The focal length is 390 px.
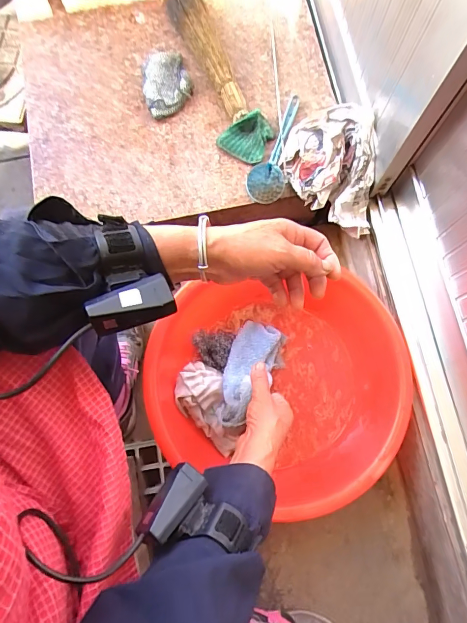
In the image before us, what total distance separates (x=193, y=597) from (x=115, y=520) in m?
0.105

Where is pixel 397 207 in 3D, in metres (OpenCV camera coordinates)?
(0.257, -0.162, 0.612)

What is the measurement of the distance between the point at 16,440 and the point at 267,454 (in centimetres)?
24.4

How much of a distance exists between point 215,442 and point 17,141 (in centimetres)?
80.1

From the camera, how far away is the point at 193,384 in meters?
0.589

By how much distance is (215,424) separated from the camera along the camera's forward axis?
1.963ft

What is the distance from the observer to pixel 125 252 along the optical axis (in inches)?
12.86

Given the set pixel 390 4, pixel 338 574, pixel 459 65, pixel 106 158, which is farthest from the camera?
pixel 106 158

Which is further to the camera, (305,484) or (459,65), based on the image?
(305,484)

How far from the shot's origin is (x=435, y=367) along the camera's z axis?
0.568m

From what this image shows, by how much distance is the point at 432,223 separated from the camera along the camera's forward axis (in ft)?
1.705

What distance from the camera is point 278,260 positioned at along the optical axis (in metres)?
0.339

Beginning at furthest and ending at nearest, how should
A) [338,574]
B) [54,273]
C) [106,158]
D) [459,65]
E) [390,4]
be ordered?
1. [106,158]
2. [338,574]
3. [390,4]
4. [459,65]
5. [54,273]

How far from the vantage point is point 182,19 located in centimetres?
64.9

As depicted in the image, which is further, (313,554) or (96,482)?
(313,554)

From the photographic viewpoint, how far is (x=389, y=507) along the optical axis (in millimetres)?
613

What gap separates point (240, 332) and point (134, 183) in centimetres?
29.5

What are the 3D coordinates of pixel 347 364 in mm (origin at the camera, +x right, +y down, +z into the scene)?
(183, 85, 628)

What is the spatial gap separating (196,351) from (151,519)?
0.319 meters

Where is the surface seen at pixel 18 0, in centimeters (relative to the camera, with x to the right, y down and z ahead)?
(-41.8, -60.5, 76.1)

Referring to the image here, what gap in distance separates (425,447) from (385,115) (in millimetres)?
450

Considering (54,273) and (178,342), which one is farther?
(178,342)

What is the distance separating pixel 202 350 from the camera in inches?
24.90
